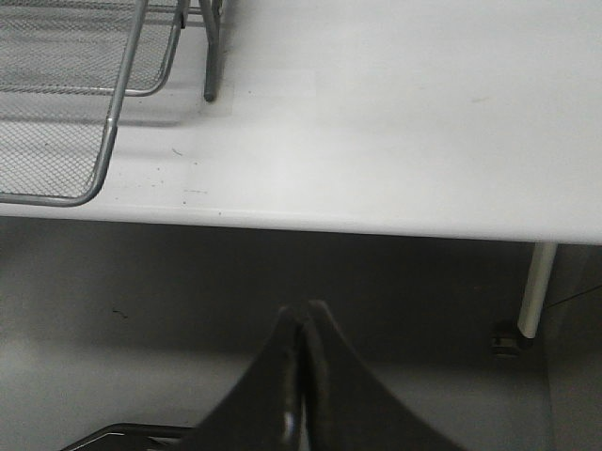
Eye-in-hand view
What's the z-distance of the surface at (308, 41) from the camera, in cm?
44.3 cm.
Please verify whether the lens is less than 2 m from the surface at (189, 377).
Yes
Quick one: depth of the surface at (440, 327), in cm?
Maybe 103.4 cm.
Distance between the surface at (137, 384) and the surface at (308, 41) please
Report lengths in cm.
Approximately 87.6 cm.
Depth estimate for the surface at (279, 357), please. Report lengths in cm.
Somewhere near 8.6 cm.
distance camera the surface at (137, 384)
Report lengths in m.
Around 1.029 m.
